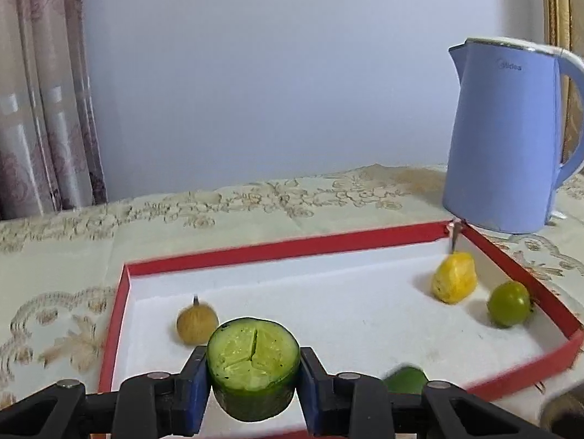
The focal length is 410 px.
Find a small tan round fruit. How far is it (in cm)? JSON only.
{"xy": [197, 322], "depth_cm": 27.7}
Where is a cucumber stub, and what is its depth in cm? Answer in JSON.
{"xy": [251, 354], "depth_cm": 13.3}
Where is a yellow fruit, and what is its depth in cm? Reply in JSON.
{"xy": [453, 282], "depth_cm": 30.5}
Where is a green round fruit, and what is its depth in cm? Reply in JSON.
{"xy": [510, 300], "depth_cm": 26.8}
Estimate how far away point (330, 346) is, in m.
0.281
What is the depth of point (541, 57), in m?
0.345
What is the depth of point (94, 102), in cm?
117.3
